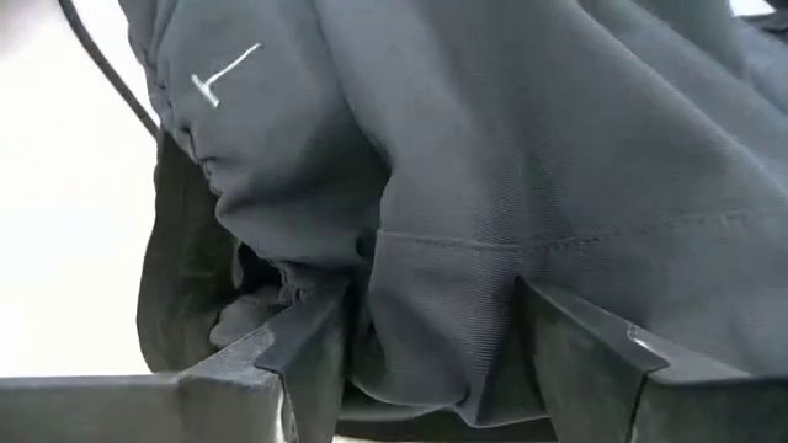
**Question:** what sideways move puts the gripper in line with the garment seen at (543, 135)?
**Answer:** right by 27 mm

